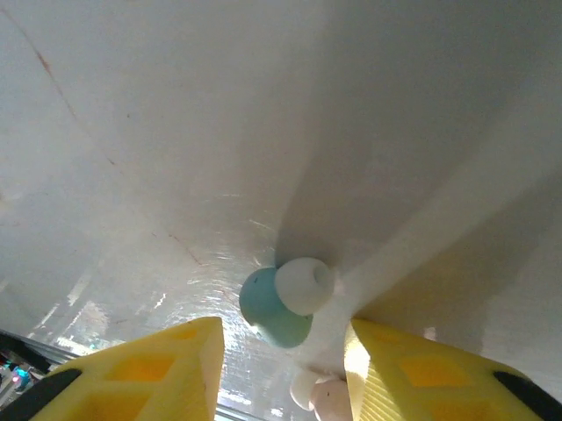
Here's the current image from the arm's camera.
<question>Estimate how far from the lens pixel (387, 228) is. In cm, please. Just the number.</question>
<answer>6.3</answer>
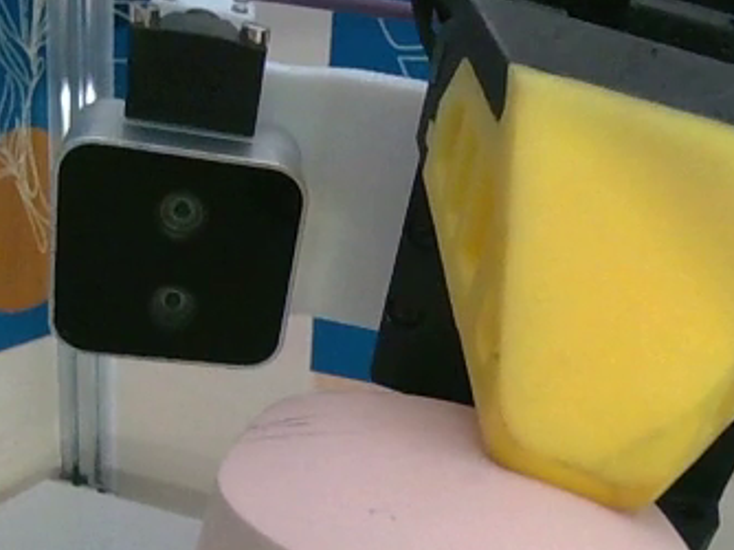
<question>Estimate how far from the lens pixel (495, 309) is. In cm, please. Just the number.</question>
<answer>7.4</answer>
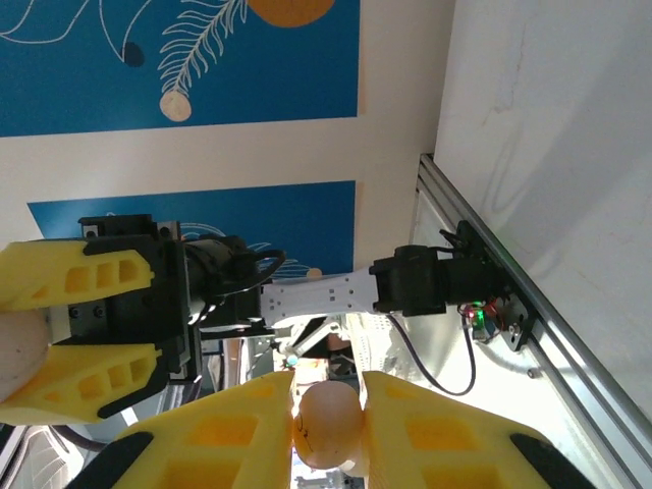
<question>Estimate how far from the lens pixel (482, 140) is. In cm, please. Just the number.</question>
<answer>51.8</answer>
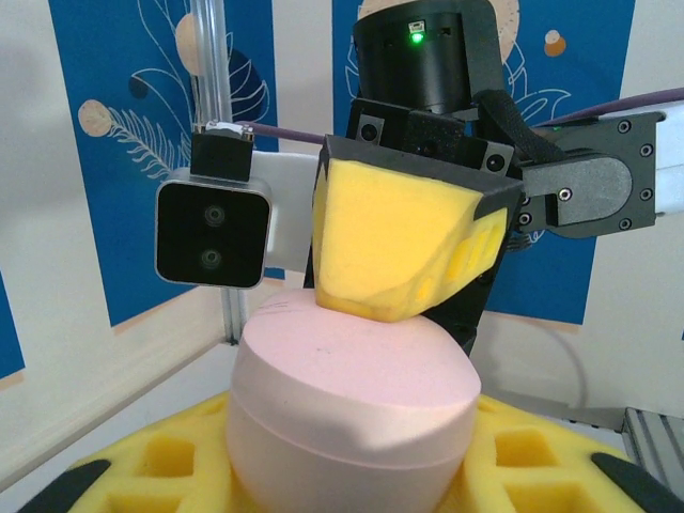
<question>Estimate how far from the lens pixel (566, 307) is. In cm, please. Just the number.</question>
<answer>64.0</answer>
